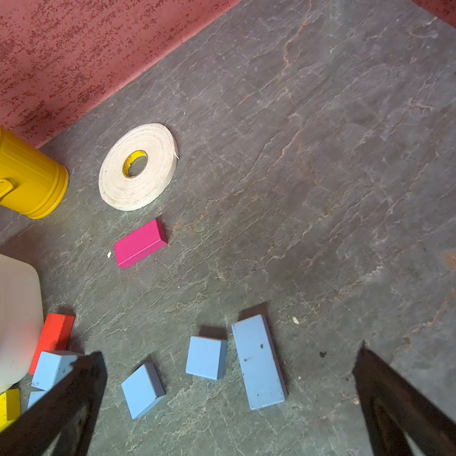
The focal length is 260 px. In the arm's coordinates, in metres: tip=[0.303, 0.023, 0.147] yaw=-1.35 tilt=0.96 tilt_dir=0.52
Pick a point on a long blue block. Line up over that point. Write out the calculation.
Long blue block: at (265, 388)
Where the gripper would land: (291, 360)
Error right in the picture ≈ -0.018 m
Error up in the picture ≈ -0.017 m
Picture right, in the arm's axes = (cos(yaw), sin(yaw)) = (cos(-1.35), sin(-1.35)) = (0.219, -0.976)
Picture up, in the arm's axes = (-sin(yaw), cos(yaw)) = (0.976, 0.219)
Move = error right × picture right + error up × picture up = -0.018 × (0.219, -0.976) + (-0.017) × (0.976, 0.219) = (-0.021, 0.014) m
New position = tip + move = (0.303, 0.023) + (-0.021, 0.014) = (0.282, 0.037) m
Length of the move = √((-0.021)² + 0.014²) = 0.025 m
Lined up before the move (within 0.02 m)? 0.025 ≥ 0.02, so no
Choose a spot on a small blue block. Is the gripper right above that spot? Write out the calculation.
Small blue block: at (144, 391)
Where the gripper would land: (291, 360)
Error right in the picture ≈ -0.129 m
Error up in the picture ≈ -0.025 m
Picture right, in the arm's axes = (cos(yaw), sin(yaw)) = (cos(-1.35), sin(-1.35)) = (0.219, -0.976)
Picture up, in the arm's axes = (-sin(yaw), cos(yaw)) = (0.976, 0.219)
Move = error right × picture right + error up × picture up = -0.129 × (0.219, -0.976) + (-0.025) × (0.976, 0.219) = (-0.053, 0.120) m
New position = tip + move = (0.303, 0.023) + (-0.053, 0.120) = (0.250, 0.143) m
Length of the move = √((-0.053)² + 0.120²) = 0.131 m
Lined up (within 0.02 m)? 0.131 ≥ 0.02, so no
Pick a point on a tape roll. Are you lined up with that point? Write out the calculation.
Tape roll: at (126, 192)
Where the gripper would land: (291, 360)
Error right in the picture ≈ -0.191 m
Error up in the picture ≈ 0.179 m
Picture right, in the arm's axes = (cos(yaw), sin(yaw)) = (cos(-1.35), sin(-1.35)) = (0.219, -0.976)
Picture up, in the arm's axes = (-sin(yaw), cos(yaw)) = (0.976, 0.219)
Move = error right × picture right + error up × picture up = -0.191 × (0.219, -0.976) + 0.179 × (0.976, 0.219) = (0.133, 0.226) m
New position = tip + move = (0.303, 0.023) + (0.133, 0.226) = (0.436, 0.249) m
Length of the move = √(0.133² + 0.226²) = 0.262 m
Lined up (within 0.02 m)? 0.262 ≥ 0.02, so no
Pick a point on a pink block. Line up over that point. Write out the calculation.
Pink block: at (146, 241)
Where the gripper would land: (291, 360)
Error right in the picture ≈ -0.147 m
Error up in the picture ≈ 0.110 m
Picture right, in the arm's axes = (cos(yaw), sin(yaw)) = (cos(-1.35), sin(-1.35)) = (0.219, -0.976)
Picture up, in the arm's axes = (-sin(yaw), cos(yaw)) = (0.976, 0.219)
Move = error right × picture right + error up × picture up = -0.147 × (0.219, -0.976) + 0.110 × (0.976, 0.219) = (0.075, 0.168) m
New position = tip + move = (0.303, 0.023) + (0.075, 0.168) = (0.378, 0.191) m
Length of the move = √(0.075² + 0.168²) = 0.184 m
Lined up before the move (within 0.02 m)? 0.184 ≥ 0.02, so no
